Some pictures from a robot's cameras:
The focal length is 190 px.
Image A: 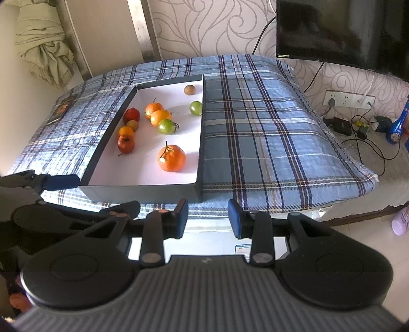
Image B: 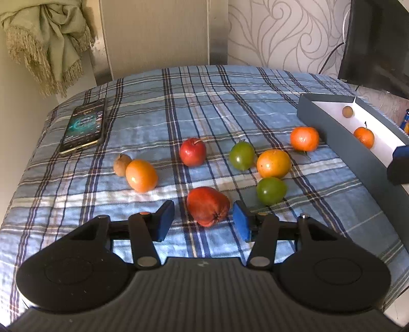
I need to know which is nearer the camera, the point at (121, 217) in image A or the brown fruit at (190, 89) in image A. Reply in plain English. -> In the depth comparison of the point at (121, 217) in image A and the brown fruit at (190, 89) in image A, the closer one is the point at (121, 217) in image A.
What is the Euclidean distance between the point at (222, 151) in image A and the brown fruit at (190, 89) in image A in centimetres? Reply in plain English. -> Between the point at (222, 151) in image A and the brown fruit at (190, 89) in image A, the distance is 20.0 cm.
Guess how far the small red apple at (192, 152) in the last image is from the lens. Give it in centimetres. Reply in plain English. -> The small red apple at (192, 152) in the last image lies at roughly 19.8 cm from the camera.
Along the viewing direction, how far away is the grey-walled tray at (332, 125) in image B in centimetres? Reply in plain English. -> The grey-walled tray at (332, 125) in image B sits 21.3 cm from the camera.
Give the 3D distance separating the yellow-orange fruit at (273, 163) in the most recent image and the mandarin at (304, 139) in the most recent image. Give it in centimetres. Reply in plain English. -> From the yellow-orange fruit at (273, 163) in the most recent image to the mandarin at (304, 139) in the most recent image it is 6.5 cm.
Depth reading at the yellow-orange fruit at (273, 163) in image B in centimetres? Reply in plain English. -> Seen from the camera, the yellow-orange fruit at (273, 163) in image B lies at a depth of 18.2 cm.
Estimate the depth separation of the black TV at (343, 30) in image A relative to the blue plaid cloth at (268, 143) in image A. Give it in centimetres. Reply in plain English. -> From the viewpoint, the black TV at (343, 30) in image A is farther than the blue plaid cloth at (268, 143) in image A by approximately 15.8 cm.
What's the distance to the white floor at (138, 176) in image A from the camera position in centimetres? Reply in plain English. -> The estimated depth of the white floor at (138, 176) in image A from the camera is 27.3 cm.
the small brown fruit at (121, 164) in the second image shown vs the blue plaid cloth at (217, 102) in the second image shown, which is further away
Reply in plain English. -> Of the small brown fruit at (121, 164) in the second image shown and the blue plaid cloth at (217, 102) in the second image shown, the one sitting further away is the blue plaid cloth.
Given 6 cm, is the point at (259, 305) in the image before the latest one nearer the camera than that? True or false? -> True
